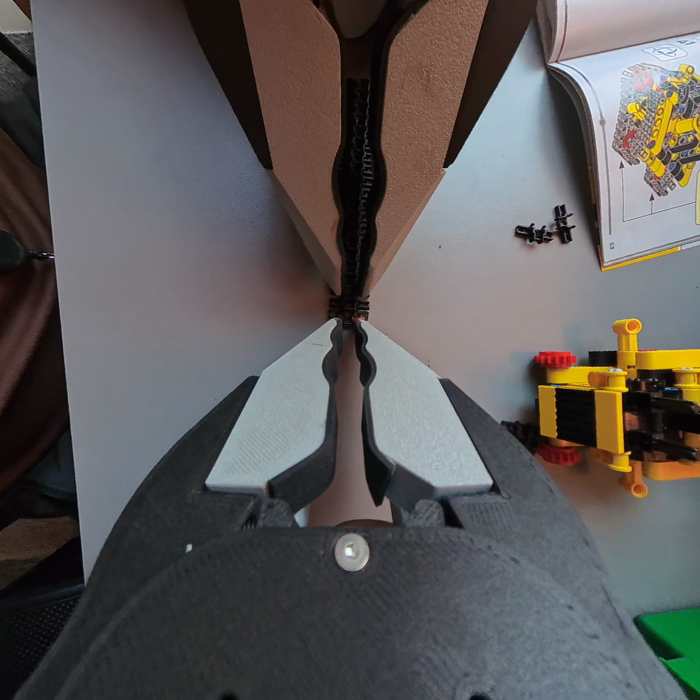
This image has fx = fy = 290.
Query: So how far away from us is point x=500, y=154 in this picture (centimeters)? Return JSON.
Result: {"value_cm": 16.3}
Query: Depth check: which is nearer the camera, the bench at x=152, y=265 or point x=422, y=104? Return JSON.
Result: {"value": "point x=422, y=104"}
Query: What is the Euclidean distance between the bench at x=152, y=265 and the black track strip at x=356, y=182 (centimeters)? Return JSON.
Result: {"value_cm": 11.2}
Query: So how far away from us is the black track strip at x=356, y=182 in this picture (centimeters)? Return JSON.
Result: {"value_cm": 15.2}
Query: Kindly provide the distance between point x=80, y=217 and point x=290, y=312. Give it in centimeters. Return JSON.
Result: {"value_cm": 11.4}
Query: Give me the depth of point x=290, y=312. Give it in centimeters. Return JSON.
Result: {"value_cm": 15.4}
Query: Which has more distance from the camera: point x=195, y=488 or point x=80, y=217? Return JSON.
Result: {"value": "point x=80, y=217"}
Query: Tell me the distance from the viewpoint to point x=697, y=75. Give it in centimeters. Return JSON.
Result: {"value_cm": 15.2}
